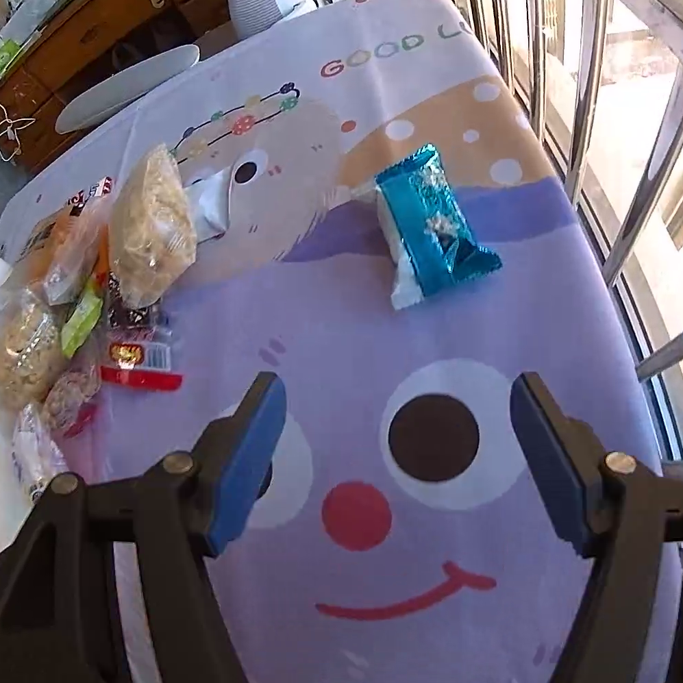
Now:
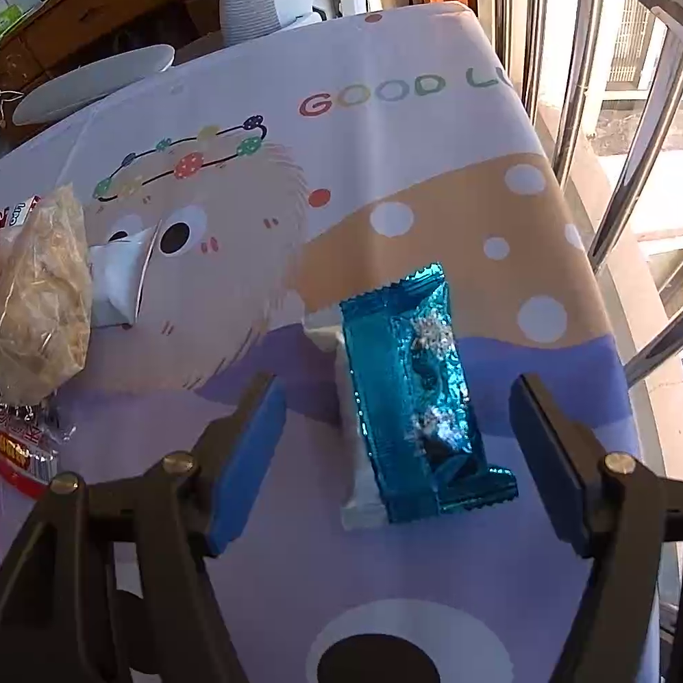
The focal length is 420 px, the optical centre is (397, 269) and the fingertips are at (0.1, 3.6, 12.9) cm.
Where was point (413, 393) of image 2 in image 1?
[426, 208]
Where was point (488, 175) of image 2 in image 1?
[461, 93]
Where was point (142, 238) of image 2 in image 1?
[221, 175]
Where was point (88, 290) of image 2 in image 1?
[190, 211]
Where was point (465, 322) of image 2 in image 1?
[457, 179]
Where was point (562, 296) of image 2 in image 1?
[517, 157]
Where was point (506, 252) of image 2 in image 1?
[477, 137]
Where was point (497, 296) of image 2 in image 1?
[475, 162]
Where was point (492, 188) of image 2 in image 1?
[464, 101]
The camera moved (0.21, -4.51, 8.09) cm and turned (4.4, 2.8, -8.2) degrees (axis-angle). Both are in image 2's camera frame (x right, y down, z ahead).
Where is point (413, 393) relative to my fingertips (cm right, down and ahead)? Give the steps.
Match in image 1: (426, 208)
Lens distortion: small
Corrected for the turn = (426, 208) rotated by (-4.4, -2.8, 8.2) degrees = (411, 244)
Parallax in y = 244 - 393 = -149 px
Pixels from centre = 244 - 269 = -25 px
Depth = (focal length * move down - pixels from centre * move ahead) / parallax = (420 * (-4.51) - (-25) * 8.09) / (-149) = (-1894.2 - (-202.25)) / (-149) = -1691.95 / (-149) = 11.4 cm
Right of the camera ≈ 0.5 cm
Down from the camera ≈ 3.5 cm
From the fingertips = (right, down, depth) - fingertips = (0.5, 3.5, 11.4) - (0.1, 3.6, 12.9) = (0.4, -0.1, -1.5) cm
Would the fingertips close on that exact spot? yes
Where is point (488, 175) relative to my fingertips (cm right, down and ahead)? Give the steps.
Match in image 1: (461, 93)
Lens distortion: too large to triangulate
Depth by eye ≈ 17.6 cm
Right of the camera ≈ 4.0 cm
Down from the camera ≈ -4.1 cm
From the fingertips = (right, down, depth) - fingertips = (4.0, -4.1, 17.6) - (0.1, 3.6, 12.9) = (3.9, -7.7, 4.7) cm
Would the fingertips close on that exact spot? no
